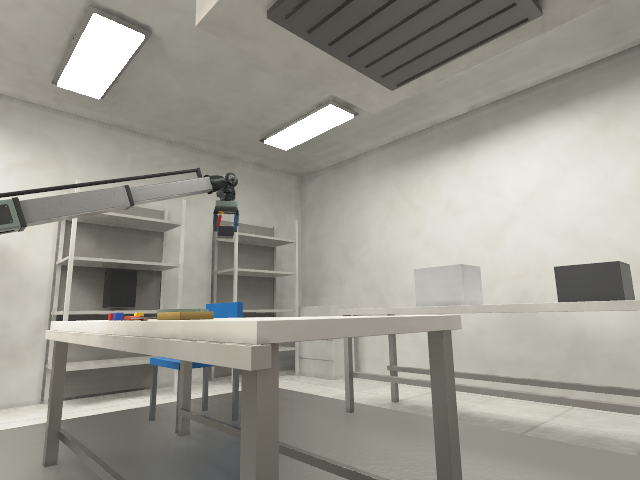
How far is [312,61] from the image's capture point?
2.866m

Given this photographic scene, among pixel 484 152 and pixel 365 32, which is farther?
pixel 484 152

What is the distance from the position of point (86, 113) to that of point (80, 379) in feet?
9.245

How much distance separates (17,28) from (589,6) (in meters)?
3.997

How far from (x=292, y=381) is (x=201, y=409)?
162.0 cm

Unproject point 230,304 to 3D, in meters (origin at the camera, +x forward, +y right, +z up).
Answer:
(3.278, -0.724, -0.522)

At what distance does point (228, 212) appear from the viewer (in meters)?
1.787

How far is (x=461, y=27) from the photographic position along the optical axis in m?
2.480

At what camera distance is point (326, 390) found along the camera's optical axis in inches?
168.51

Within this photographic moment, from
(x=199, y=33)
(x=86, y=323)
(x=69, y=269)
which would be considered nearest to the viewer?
(x=86, y=323)

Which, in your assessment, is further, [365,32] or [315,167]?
[315,167]

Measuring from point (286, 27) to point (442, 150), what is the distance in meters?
2.825

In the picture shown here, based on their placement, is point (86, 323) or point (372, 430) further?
point (372, 430)

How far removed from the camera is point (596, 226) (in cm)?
353.1

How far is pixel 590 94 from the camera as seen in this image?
3.678m

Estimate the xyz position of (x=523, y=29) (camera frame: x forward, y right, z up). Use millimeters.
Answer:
(2581, 1296, 1340)

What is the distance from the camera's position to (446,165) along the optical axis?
184.30 inches

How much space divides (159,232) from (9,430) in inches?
97.07

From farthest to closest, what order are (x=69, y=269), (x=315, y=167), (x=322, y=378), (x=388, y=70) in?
(x=315, y=167)
(x=322, y=378)
(x=69, y=269)
(x=388, y=70)

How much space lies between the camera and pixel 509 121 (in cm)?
419.7

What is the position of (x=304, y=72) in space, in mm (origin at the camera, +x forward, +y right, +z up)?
(2994, -114, 1237)

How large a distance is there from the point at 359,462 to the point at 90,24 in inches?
136.63

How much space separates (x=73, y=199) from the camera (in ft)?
4.473
